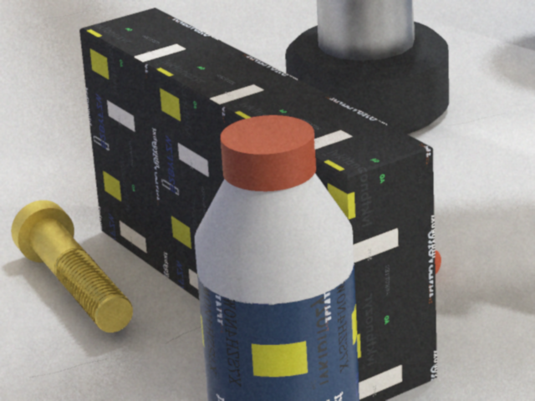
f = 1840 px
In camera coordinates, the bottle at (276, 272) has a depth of 582mm.
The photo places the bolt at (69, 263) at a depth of 728mm.
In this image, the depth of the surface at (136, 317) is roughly 725mm.
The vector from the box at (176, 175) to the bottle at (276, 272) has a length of 143mm.
